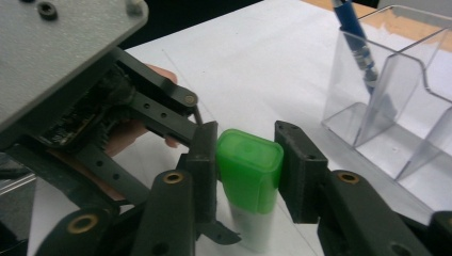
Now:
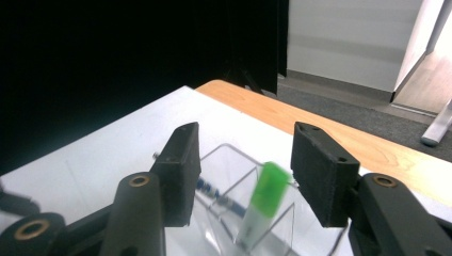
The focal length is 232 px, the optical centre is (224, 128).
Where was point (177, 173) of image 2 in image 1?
on the gripper
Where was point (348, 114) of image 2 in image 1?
hidden
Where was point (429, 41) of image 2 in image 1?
out of view
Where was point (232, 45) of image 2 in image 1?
out of view
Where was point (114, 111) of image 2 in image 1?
hidden
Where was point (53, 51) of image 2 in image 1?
out of view
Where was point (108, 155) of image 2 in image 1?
[204, 47]
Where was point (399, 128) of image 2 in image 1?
out of view
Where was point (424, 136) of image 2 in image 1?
out of view
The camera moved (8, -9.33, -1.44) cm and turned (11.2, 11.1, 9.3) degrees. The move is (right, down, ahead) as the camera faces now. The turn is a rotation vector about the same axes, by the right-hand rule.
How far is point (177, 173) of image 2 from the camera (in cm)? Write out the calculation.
Same point in image 1: it moves with the camera, so can't triangulate
Depth by eye ≈ 7.3 cm
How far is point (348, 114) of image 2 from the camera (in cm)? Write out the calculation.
Same point in image 1: hidden, so can't triangulate
Depth by eye ≈ 138.8 cm
